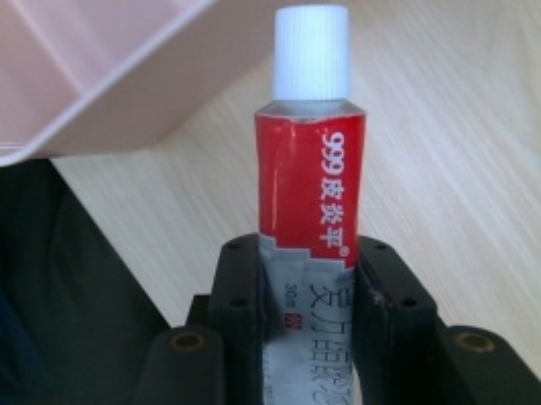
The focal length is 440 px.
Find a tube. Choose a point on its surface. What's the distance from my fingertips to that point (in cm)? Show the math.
Where the fingertips would meet: at (298, 269), depth ~ 11.2 cm
Tube: at (310, 125), depth ~ 8.0 cm
Forward = object depth - fingertip depth = 8.0 - 11.2 = -3.2 cm
Right of the fingertips ~ 0.0 cm
Down from the fingertips ~ -2.8 cm
Distance = sqrt(forward**2 + right**2 + down**2) = sqrt((-3.2)**2 + 0.0**2 + (-2.8)**2) = 4.3 cm
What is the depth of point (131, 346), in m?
0.35
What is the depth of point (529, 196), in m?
0.25
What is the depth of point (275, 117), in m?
0.08
